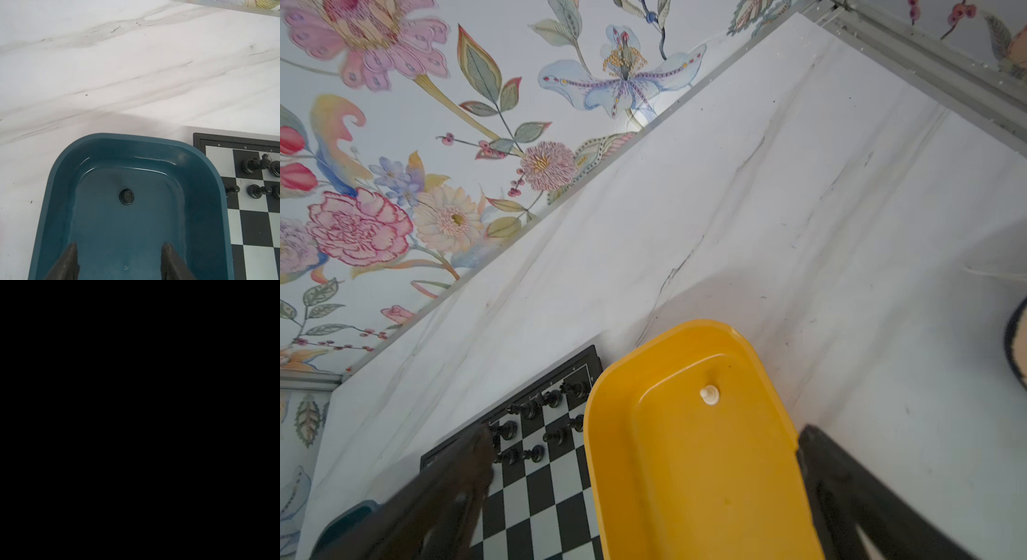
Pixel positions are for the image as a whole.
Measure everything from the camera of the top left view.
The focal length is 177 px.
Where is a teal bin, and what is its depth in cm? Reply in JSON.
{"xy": [208, 218], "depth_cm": 17.7}
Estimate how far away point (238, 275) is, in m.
0.189
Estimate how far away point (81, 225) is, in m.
0.205
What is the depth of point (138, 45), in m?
0.290
